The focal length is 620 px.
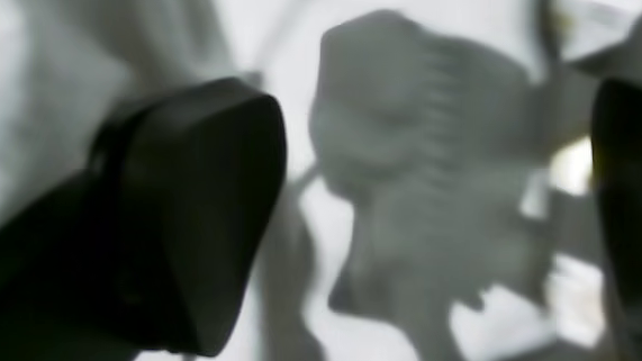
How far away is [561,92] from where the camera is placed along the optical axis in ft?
0.38

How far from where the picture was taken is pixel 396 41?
13.2cm

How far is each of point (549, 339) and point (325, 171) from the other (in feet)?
0.21

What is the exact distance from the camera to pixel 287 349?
171 mm

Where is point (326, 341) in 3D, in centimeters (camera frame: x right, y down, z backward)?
(0.2, 4.1, -16.3)

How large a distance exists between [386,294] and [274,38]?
67 mm

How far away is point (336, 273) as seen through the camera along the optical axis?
0.511 ft

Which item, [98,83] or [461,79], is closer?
[461,79]

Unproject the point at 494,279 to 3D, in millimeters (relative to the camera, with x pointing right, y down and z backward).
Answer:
(39, 22, -134)

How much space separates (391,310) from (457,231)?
2.8 centimetres

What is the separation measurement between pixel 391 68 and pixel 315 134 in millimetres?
27

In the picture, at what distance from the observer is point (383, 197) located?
143mm

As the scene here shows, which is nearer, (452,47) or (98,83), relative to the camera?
(452,47)

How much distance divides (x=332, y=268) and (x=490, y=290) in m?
0.04

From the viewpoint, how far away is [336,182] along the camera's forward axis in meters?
0.15

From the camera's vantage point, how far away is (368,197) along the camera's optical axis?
0.477 feet

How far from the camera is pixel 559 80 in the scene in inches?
4.56

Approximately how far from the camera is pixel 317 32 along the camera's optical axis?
0.14m

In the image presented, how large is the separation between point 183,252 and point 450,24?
0.239ft

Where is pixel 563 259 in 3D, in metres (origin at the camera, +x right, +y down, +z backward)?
(0.051, 0.017, -0.125)
